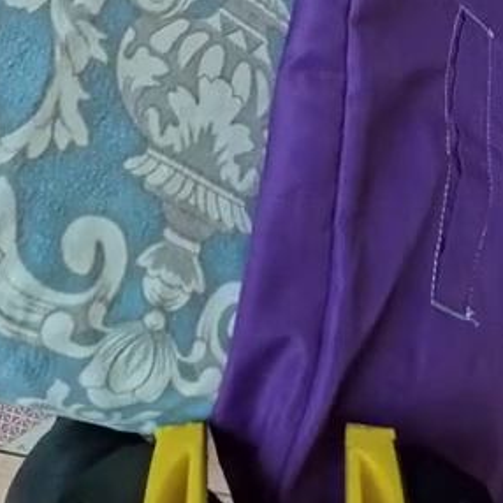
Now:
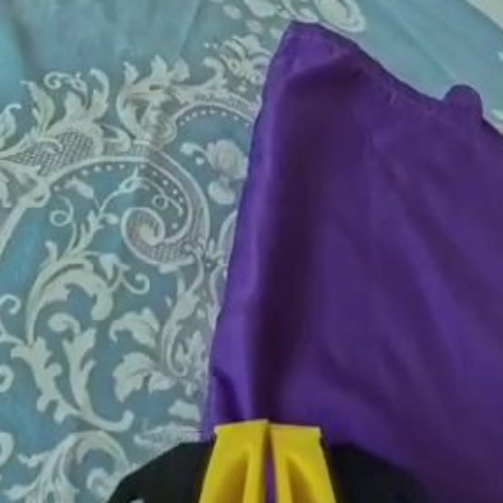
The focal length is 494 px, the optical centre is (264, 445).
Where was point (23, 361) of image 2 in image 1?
out of view
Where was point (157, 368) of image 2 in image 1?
out of view
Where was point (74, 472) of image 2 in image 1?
out of view
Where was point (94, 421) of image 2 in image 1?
out of view
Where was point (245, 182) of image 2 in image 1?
out of view
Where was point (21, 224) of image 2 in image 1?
out of view
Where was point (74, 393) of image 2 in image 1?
out of view
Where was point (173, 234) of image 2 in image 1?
out of view
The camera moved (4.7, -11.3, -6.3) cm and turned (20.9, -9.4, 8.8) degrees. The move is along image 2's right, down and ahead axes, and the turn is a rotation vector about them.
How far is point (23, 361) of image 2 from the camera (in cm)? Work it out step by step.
In image 1: out of view, so can't triangulate
Depth: about 23.4 cm
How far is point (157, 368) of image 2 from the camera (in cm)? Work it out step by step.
In image 1: out of view, so can't triangulate
Depth: about 26.9 cm
